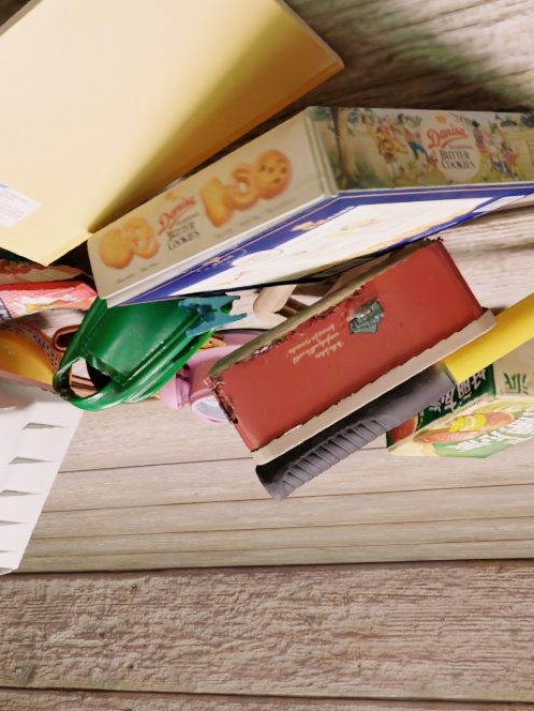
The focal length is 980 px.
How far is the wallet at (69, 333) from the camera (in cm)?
81.2
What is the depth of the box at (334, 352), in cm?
62.2
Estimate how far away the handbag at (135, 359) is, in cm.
65.7
